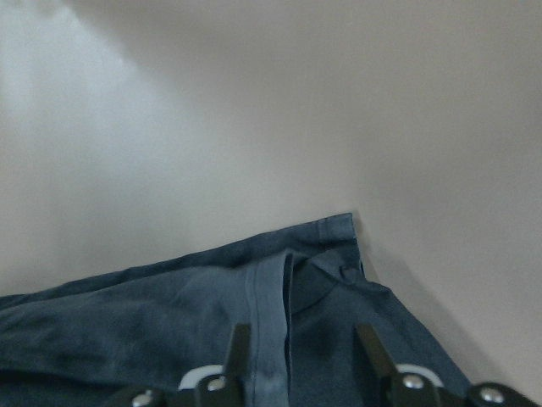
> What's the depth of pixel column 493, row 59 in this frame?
300 millimeters.
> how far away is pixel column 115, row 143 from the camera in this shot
335 millimeters.
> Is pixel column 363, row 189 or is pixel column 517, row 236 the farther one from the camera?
Pixel column 363, row 189.
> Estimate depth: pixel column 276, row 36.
355 millimeters.
